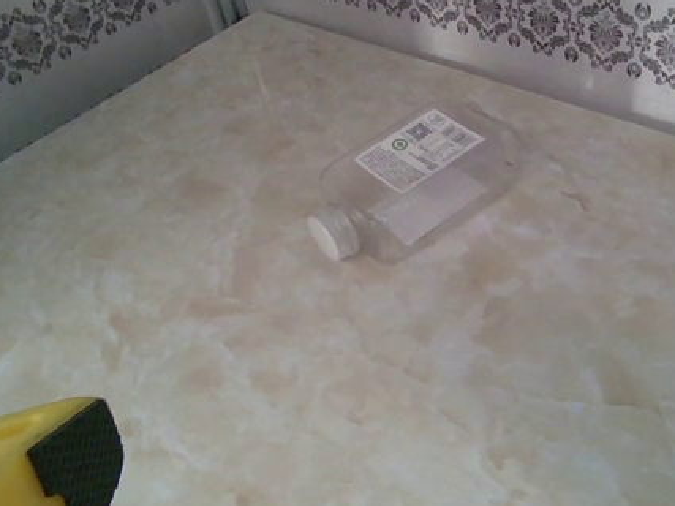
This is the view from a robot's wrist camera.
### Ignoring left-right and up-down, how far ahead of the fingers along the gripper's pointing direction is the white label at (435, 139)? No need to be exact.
~15 in

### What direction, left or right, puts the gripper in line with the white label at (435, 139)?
Right

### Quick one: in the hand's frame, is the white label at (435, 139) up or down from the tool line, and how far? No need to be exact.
Down: 4 in

